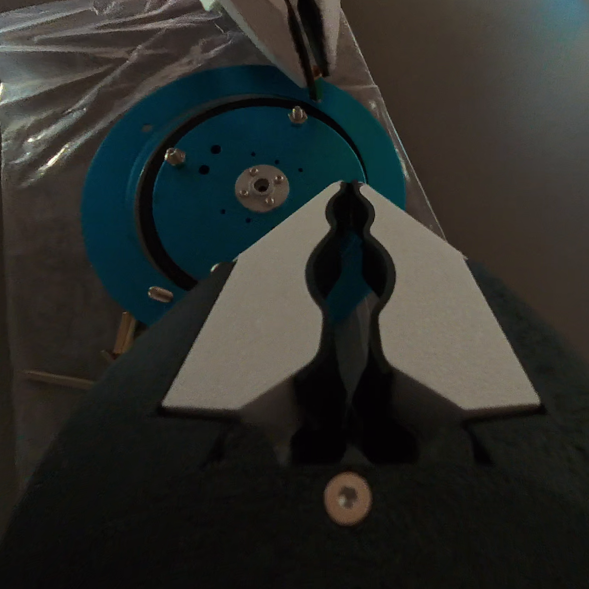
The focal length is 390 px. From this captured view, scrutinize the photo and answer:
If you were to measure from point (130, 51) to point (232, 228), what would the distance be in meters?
0.129

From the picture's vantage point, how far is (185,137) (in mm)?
157

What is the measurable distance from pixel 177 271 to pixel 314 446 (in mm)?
79

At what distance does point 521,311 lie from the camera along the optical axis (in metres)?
0.077

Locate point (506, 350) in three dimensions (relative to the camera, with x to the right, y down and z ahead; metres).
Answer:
(0.040, 0.010, 0.071)

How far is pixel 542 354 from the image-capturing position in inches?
2.73

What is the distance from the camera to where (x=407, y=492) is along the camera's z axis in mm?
54

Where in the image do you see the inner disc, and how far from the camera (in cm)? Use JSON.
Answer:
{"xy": [201, 216], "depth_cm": 14.9}

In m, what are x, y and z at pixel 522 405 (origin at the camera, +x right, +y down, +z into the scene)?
(0.038, 0.018, 0.063)

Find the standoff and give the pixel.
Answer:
[316, 89]

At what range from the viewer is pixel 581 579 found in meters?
0.045

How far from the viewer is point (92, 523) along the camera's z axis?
6.1cm

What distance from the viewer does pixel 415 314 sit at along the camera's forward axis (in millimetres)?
80

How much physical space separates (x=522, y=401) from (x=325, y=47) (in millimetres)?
135

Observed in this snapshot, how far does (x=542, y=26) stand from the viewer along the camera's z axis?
19.1 centimetres
